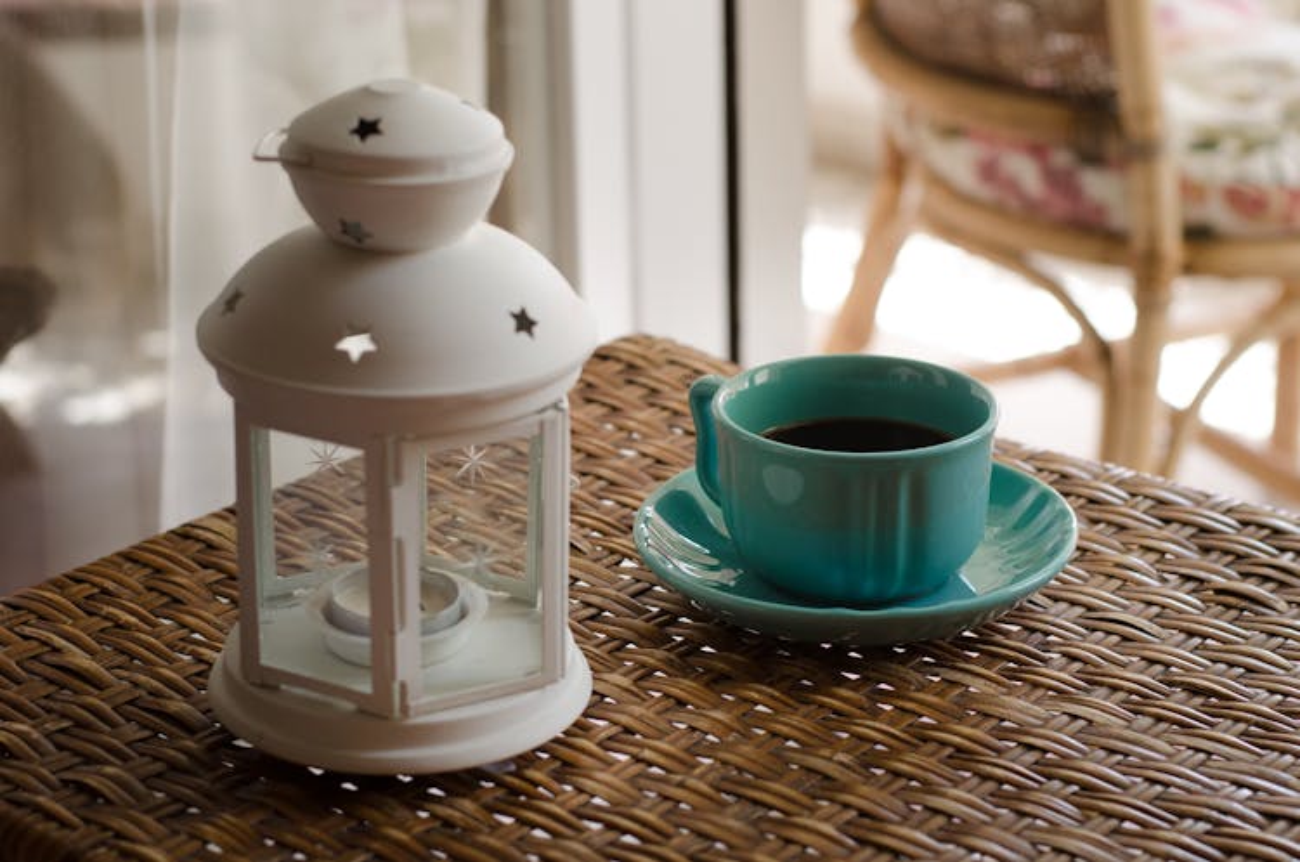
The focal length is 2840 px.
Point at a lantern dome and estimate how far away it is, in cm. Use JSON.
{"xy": [396, 335], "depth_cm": 81.3}
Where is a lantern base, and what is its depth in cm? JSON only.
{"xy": [396, 737], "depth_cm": 85.1}
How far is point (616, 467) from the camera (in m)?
1.054
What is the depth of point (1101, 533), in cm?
101.0
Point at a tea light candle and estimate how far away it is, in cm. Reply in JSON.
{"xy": [359, 602], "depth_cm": 87.2}
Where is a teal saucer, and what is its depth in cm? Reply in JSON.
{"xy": [931, 616], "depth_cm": 90.7}
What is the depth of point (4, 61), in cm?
123.0
